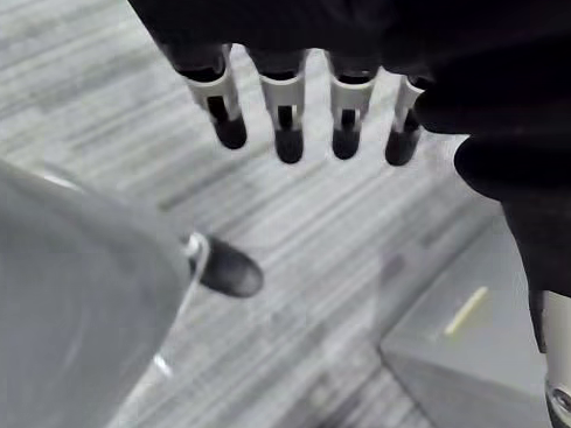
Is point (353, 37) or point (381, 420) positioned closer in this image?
point (353, 37)

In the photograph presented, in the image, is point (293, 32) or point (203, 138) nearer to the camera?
point (293, 32)

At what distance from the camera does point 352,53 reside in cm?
8.4

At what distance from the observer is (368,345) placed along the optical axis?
56.8 cm

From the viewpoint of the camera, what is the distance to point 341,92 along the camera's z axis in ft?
0.438

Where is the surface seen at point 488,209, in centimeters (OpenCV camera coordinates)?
(41.9, -1.1, 69.7)

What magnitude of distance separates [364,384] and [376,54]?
58.3 cm

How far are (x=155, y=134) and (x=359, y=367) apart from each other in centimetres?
47.8

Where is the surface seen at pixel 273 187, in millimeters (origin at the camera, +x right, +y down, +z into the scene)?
(-17, -43, 578)

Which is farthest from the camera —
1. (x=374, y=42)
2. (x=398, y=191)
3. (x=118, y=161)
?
(x=398, y=191)

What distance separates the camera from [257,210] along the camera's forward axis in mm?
562

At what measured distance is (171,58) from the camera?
0.102 m

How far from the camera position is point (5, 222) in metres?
0.166

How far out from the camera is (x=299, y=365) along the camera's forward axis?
1.745ft

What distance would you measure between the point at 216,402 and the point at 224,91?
47.8 cm

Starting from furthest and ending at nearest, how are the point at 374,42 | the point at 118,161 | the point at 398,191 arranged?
the point at 398,191
the point at 118,161
the point at 374,42

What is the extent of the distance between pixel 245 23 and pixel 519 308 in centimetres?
45.6

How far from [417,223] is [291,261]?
0.842 ft

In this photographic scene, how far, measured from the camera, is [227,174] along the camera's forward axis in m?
0.559

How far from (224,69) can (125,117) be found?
0.468m

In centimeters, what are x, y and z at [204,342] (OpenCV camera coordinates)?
(-11.4, 18.3, 50.3)

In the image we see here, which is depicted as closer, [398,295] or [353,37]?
[353,37]

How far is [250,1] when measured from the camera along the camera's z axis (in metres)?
0.069
